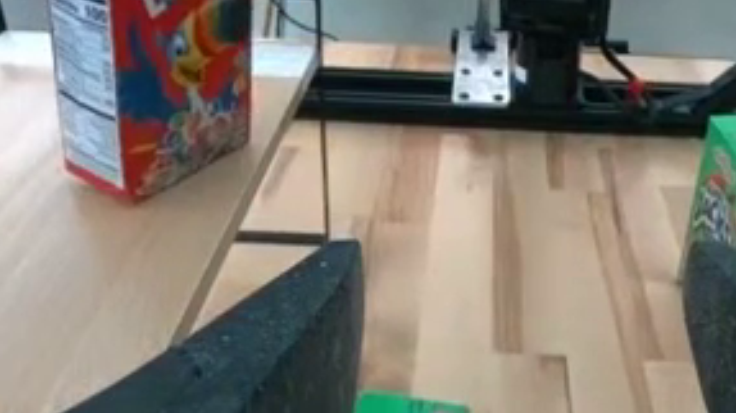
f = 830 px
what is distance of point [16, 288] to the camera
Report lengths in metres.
Its depth is about 0.314m.

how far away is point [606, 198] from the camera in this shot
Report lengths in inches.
24.4in from the camera.

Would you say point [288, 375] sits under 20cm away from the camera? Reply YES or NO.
YES

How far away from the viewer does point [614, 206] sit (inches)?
Looks like 24.0in.

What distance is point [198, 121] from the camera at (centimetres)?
Roughly 36.5cm.

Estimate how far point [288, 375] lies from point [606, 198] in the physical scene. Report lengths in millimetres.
approx 575mm

